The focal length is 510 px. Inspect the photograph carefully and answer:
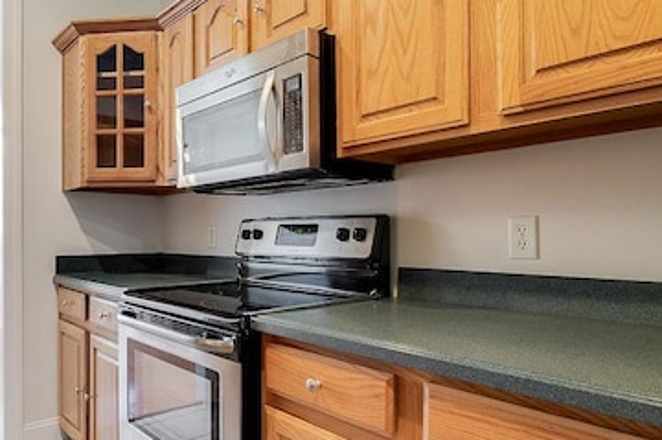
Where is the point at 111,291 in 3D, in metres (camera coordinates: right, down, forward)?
(-0.87, 0.28, 1.88)

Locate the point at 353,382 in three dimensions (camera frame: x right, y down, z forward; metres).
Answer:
(0.04, 0.35, 1.10)

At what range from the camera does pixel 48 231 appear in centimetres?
244

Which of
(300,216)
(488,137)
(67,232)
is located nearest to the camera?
(488,137)

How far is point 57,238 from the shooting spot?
8.10 ft

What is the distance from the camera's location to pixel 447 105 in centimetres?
132

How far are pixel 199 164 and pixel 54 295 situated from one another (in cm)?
120

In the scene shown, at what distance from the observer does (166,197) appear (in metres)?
2.91

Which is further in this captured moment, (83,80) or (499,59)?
(83,80)

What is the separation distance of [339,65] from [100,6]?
1.88 m

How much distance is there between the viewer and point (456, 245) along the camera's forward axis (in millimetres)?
1642

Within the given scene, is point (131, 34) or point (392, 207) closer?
point (392, 207)

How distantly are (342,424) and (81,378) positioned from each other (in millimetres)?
1577

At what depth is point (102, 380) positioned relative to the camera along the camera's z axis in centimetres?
199

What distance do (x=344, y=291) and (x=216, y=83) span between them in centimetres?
88

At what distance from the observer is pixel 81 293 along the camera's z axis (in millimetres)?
2167

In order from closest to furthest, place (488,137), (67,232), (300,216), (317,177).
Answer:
(488,137) → (317,177) → (300,216) → (67,232)

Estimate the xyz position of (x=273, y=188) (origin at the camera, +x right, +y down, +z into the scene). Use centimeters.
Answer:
(-25, -12, 207)

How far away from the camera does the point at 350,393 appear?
1.10 m

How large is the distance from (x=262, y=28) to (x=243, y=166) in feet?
1.60

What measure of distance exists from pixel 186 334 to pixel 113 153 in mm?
1348

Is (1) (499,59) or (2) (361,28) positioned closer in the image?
(1) (499,59)

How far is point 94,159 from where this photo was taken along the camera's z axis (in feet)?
7.72
